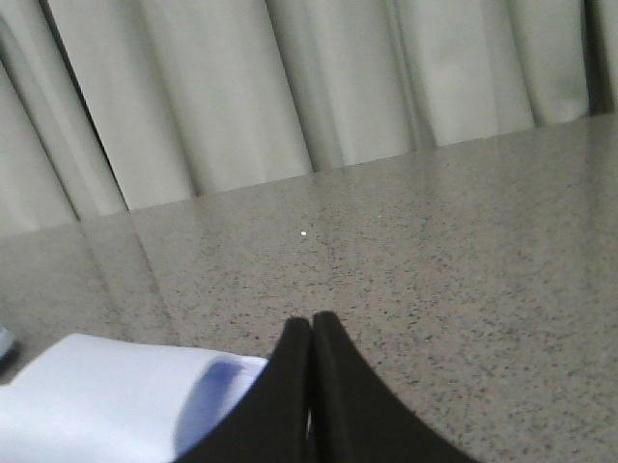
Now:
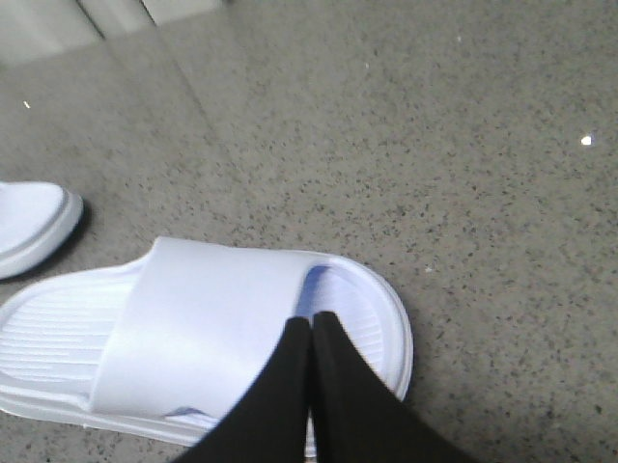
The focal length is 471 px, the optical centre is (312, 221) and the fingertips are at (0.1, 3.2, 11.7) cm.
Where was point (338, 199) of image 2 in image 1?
[264, 326]
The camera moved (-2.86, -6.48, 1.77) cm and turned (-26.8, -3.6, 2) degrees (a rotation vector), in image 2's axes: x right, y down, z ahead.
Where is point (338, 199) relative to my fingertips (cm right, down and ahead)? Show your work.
Match in image 1: (264, 326)
Lens distortion: small
With the camera's turn undone = (264, 326) rotated by (26.8, 3.6, -2) degrees = (294, 103)
Shift in y = 103 - 199 = -96 px
Pixels from centre = 103 - 221 = -118 px
Depth = (focal length * move down - pixels from centre * move ahead) / shift = (471 * (-6.48) - (-118) * 1.77) / (-96) = (-3052.08 - (-208.86)) / (-96) = -2843.22 / (-96) = 29.6 cm
Right of the camera = (x - centre x) * depth / focal length = (338 - 312) * 29.6 / 471 = 1.6 cm
Down from the camera = (y - centre y) * depth / focal length = (199 - 221) * 29.6 / 471 = -1.4 cm
Offset = (right, down, depth) - fingertips = (1.6, -1.4, 29.6) - (0.1, 3.2, 11.7) = (1.5, -4.6, 17.9) cm
Between the fingers? no
